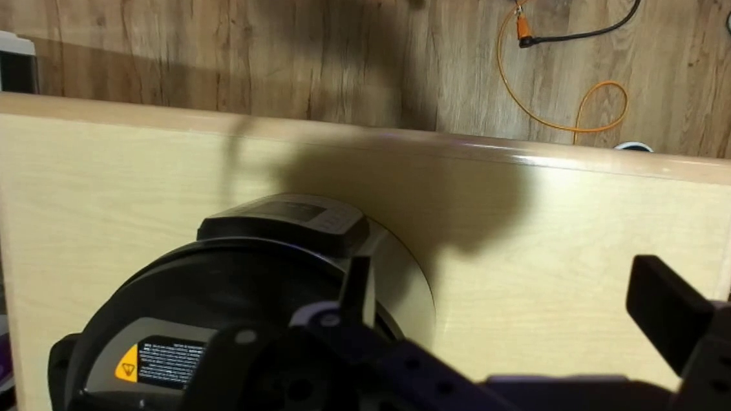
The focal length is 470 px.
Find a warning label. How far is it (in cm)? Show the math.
Position in the image: (159, 362)
Opposite edges: (155, 384), (163, 336)
Apparent size = √((163 − 155)² + (384 − 336)²) = 49 px
True size ≈ 3.4 cm
Depth = focal length × true size / apparent size = 470 × 3.4 / 49 = 32.6 cm
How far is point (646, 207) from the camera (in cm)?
52.8
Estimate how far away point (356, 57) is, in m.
1.27
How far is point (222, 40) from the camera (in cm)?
129.9
